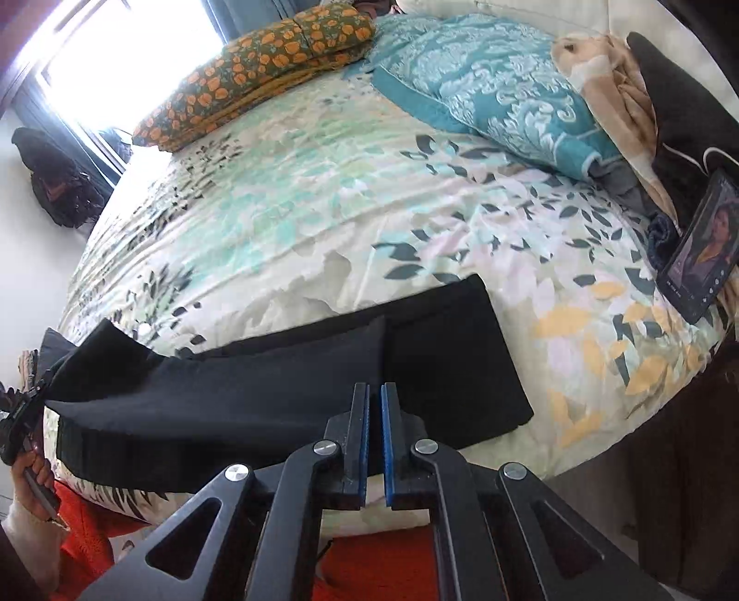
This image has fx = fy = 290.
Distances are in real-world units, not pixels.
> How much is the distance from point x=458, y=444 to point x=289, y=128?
I get 0.697 m.
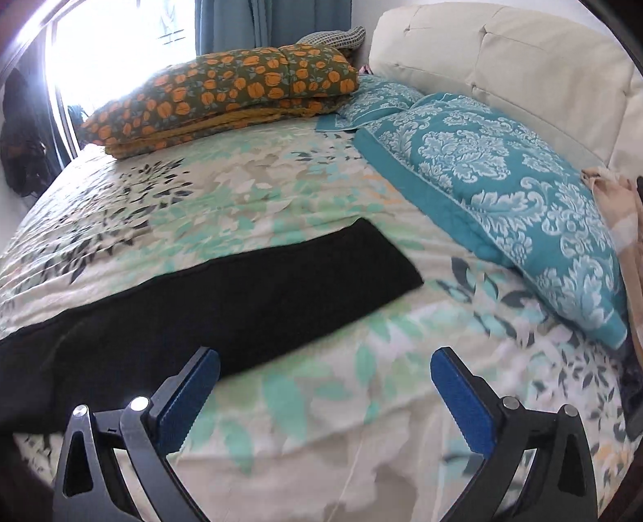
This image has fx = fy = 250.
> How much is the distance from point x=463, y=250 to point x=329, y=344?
I get 0.223 m.
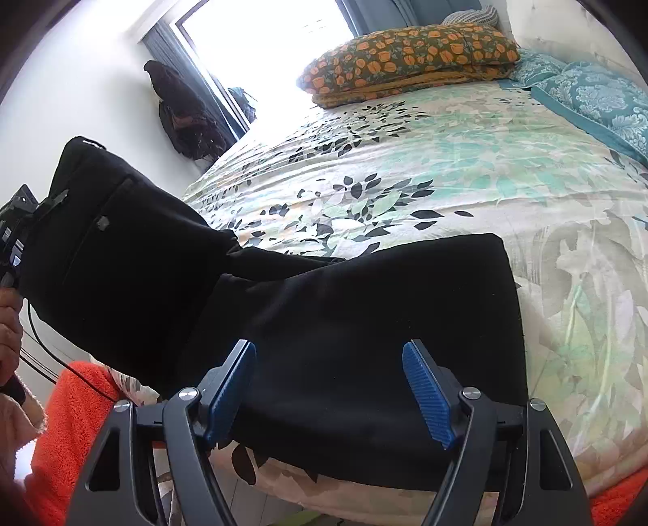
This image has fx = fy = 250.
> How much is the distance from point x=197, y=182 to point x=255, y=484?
I get 1.196 m.
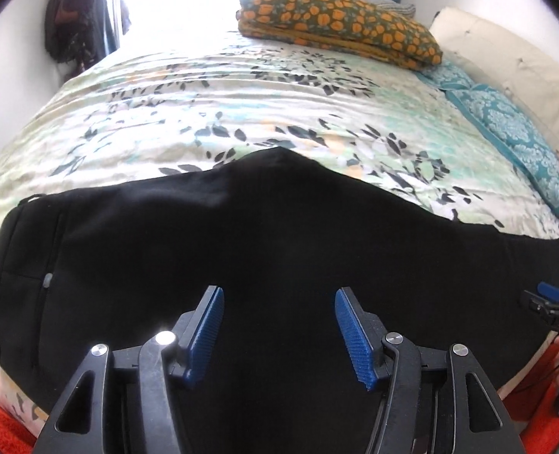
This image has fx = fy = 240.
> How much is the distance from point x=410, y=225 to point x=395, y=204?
I get 0.026 m.
